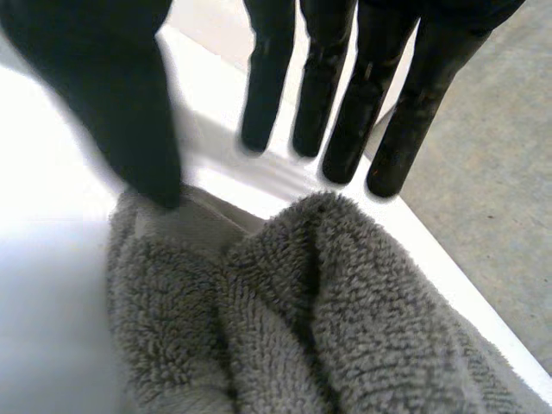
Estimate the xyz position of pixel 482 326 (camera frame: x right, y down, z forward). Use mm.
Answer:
(294, 172, 472)

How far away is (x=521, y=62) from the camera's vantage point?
64.4 cm

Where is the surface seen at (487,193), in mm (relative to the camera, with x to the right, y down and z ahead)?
(395, -19, 620)

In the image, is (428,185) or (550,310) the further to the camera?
(428,185)

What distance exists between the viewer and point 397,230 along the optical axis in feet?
1.89

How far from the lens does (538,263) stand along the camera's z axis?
0.53 metres

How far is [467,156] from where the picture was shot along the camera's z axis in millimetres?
669

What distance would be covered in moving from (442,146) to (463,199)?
132mm

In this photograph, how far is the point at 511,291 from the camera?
0.55 m

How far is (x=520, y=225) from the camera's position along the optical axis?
566 millimetres

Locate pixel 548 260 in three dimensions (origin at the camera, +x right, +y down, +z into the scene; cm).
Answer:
(43.0, 8.9, 52.5)

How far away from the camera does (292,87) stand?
728mm

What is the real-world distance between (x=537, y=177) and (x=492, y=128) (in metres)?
0.13

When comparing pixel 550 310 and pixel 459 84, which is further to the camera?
pixel 459 84

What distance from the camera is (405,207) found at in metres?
0.71

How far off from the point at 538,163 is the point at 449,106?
0.730 feet

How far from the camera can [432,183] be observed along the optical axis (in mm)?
707

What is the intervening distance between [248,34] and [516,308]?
65.1cm

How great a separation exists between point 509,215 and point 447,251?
12.1cm

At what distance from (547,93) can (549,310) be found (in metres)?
0.37
